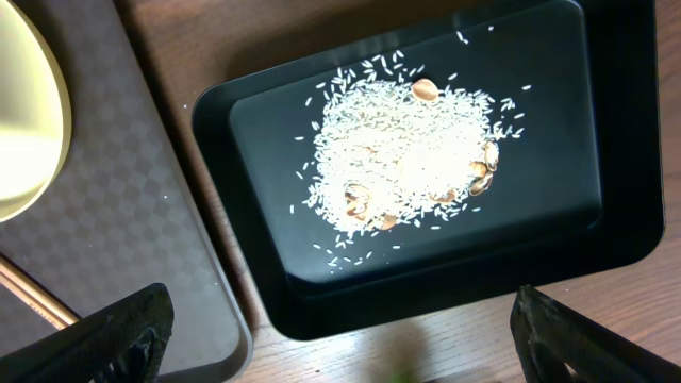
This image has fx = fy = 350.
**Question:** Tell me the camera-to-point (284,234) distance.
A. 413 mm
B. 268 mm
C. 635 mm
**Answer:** B

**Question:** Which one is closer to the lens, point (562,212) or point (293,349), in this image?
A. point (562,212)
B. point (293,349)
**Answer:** A

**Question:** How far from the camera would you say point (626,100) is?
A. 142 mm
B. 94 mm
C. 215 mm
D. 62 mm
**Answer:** C

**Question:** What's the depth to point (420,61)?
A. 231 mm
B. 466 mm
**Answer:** A

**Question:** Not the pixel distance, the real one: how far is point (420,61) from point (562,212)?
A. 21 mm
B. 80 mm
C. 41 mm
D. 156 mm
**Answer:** D

